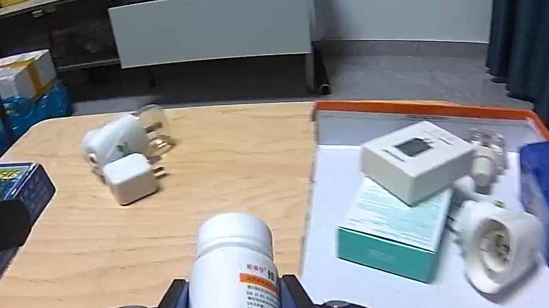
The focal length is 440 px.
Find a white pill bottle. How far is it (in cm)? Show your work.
Position in the image: (236, 295)
Opposite edges: (189, 295), (280, 301)
Apparent span = √((280 - 189)² + (301 - 295)²) = 91 px
Actual span ≈ 2.6 cm
Distance from the camera = focal length × actual span / apparent span = 440 × 2.6 / 91 = 12.6 cm
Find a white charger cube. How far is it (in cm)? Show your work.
Position in the image: (130, 181)
Opposite edges: (109, 188), (153, 169)
Apparent span = √((153 - 109)² + (188 - 169)²) = 48 px
Actual span ≈ 4.3 cm
Distance from the camera = focal length × actual span / apparent span = 440 × 4.3 / 48 = 39.4 cm
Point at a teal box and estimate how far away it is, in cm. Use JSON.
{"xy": [394, 237], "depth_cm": 26.9}
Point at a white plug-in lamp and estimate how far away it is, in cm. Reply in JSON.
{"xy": [117, 142], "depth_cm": 40.9}
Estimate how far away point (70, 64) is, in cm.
148.9
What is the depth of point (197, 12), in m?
1.21
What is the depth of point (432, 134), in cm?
31.9
